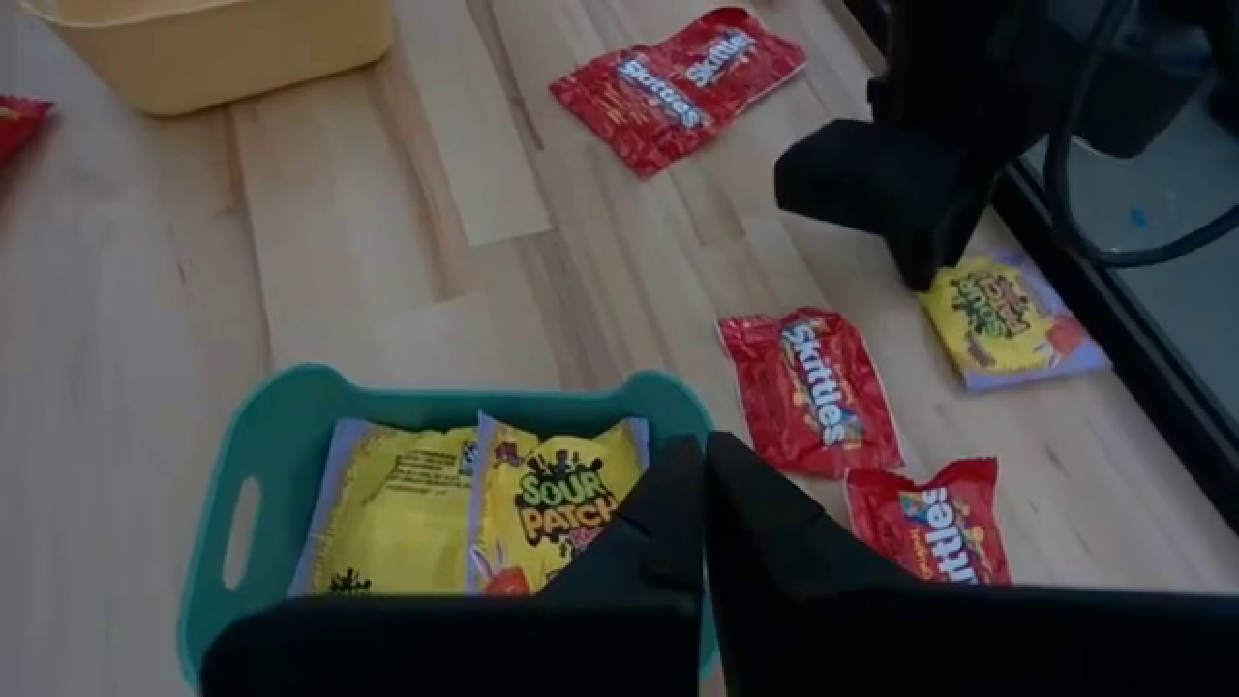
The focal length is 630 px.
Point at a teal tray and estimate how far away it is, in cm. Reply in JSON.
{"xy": [273, 454], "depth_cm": 20.9}
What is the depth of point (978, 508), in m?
0.253
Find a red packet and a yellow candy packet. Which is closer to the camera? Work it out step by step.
Red packet: at (806, 374), depth ≈ 27.9 cm
Yellow candy packet: at (552, 484), depth ≈ 21.7 cm
Compare the depths: 21.7 < 27.9
Closer: yellow candy packet
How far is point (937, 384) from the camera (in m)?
0.302
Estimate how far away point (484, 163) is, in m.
0.326
